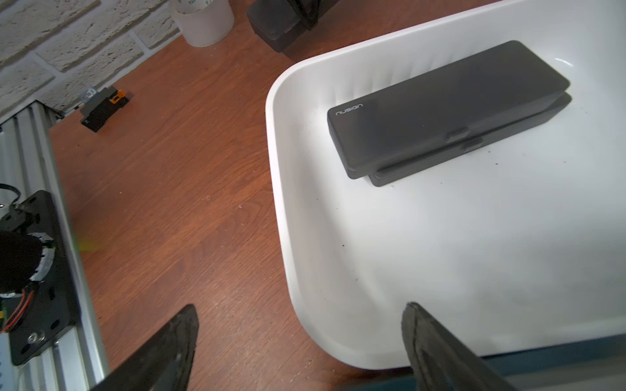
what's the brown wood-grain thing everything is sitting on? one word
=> table
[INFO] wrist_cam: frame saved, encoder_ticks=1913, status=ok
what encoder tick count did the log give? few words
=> 1913 ticks
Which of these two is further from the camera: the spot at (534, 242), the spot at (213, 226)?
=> The spot at (213, 226) is the farther one.
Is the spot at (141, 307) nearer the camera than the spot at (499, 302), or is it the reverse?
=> That's the spot at (499, 302).
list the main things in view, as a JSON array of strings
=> ["white tray", "dark grey case", "wooden table", "metal rail", "brick-patterned wall", "black gripper fingers"]
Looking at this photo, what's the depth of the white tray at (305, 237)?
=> Approximately 18.1 centimetres.
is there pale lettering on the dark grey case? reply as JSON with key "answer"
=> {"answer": "yes"}
